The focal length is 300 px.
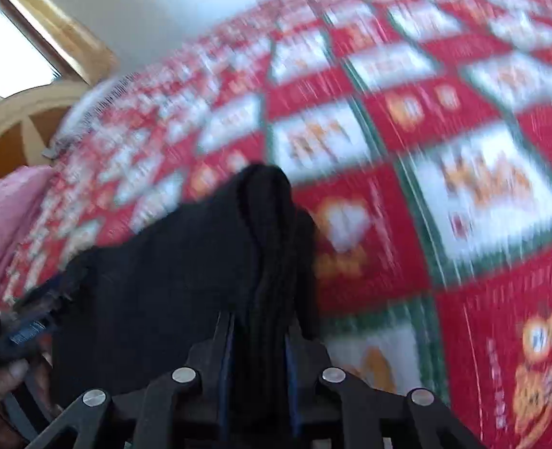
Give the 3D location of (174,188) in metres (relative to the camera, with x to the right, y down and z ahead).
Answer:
(-0.108, -0.039, 0.305)

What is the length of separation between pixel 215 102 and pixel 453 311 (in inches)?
16.31

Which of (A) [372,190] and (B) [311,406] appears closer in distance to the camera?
(B) [311,406]

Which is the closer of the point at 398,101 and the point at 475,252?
the point at 475,252

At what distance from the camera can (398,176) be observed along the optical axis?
172 mm

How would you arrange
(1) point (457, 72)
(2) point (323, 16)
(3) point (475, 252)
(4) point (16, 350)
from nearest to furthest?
(3) point (475, 252)
(4) point (16, 350)
(1) point (457, 72)
(2) point (323, 16)

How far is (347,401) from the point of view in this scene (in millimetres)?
64

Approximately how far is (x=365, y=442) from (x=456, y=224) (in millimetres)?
120

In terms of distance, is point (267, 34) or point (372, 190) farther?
point (267, 34)

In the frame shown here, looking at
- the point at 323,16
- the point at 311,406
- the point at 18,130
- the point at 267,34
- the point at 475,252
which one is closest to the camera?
the point at 311,406

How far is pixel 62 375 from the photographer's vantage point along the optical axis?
0.183 m

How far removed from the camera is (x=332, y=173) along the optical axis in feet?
0.662

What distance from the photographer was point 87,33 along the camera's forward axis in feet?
4.429

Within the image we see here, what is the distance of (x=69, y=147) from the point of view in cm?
110.8

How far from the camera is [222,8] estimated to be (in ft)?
5.911

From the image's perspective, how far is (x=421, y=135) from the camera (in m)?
0.182

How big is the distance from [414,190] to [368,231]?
0.125ft

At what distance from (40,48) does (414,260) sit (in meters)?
2.355

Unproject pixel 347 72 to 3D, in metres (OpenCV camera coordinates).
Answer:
(0.080, -0.166, 0.287)

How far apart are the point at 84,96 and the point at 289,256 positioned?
1978mm

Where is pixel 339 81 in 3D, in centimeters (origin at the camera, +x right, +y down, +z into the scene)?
(6.8, -14.9, 28.0)

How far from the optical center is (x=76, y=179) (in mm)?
623

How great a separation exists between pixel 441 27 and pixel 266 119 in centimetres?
26.8
